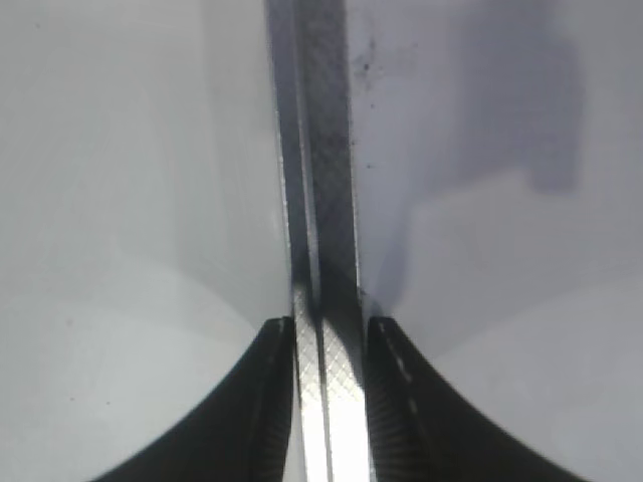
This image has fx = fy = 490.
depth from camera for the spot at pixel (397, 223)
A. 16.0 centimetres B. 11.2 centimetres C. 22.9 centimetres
B
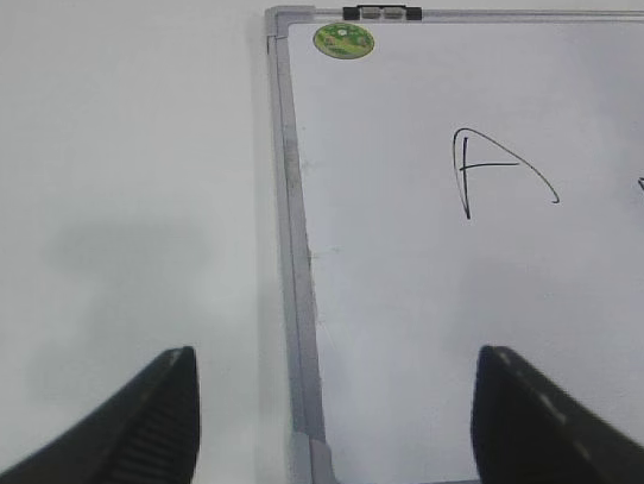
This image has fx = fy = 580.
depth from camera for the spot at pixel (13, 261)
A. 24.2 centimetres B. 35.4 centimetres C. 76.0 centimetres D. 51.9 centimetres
B
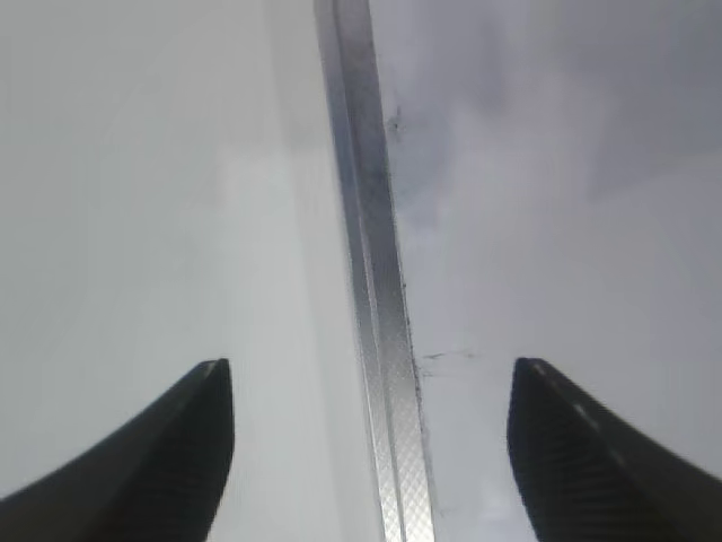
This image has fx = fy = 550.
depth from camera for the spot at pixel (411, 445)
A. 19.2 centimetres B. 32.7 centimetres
A
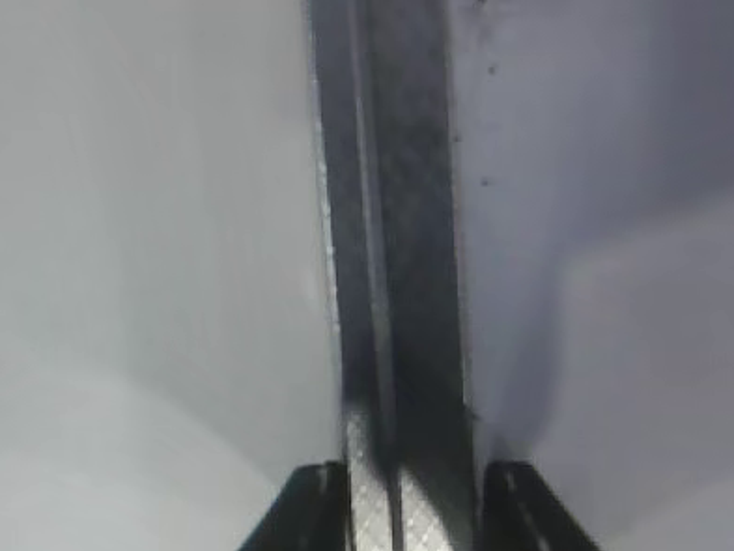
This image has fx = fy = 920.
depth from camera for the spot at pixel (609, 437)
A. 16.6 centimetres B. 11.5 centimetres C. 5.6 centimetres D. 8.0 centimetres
B
